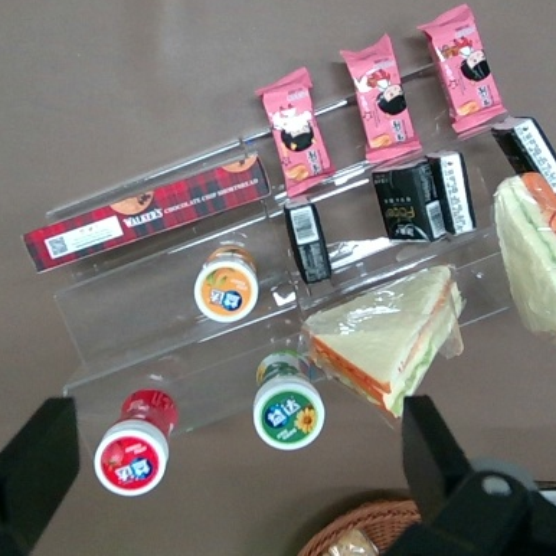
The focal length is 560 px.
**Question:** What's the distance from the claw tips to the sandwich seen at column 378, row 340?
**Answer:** Approximately 29.1 centimetres.

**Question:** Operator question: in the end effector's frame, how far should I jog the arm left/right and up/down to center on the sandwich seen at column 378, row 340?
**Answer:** 8.4 centimetres to the right and 8.2 centimetres down.

